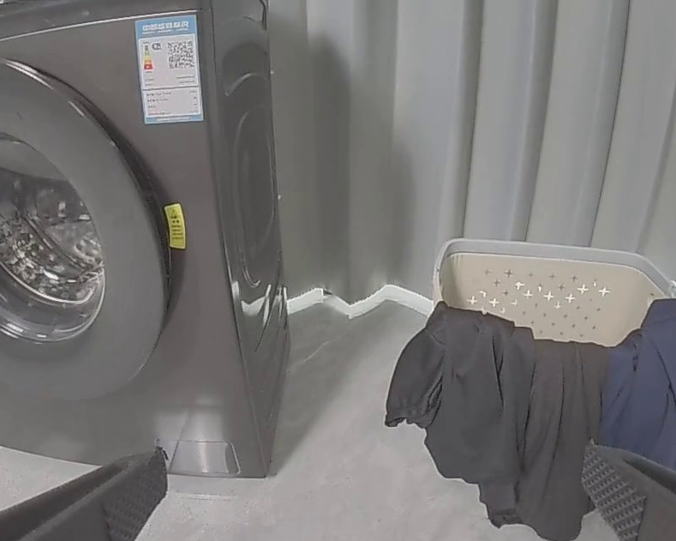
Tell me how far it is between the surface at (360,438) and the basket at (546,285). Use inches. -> approx 17.7 inches
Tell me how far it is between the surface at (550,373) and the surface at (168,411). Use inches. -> approx 21.6 inches
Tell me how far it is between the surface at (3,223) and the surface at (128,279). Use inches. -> approx 11.6 inches
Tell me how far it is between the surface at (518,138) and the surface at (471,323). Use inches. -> approx 25.6 inches
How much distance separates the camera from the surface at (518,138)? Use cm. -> Close to 99.1 centimetres.
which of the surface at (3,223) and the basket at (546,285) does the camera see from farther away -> Farther: the basket at (546,285)
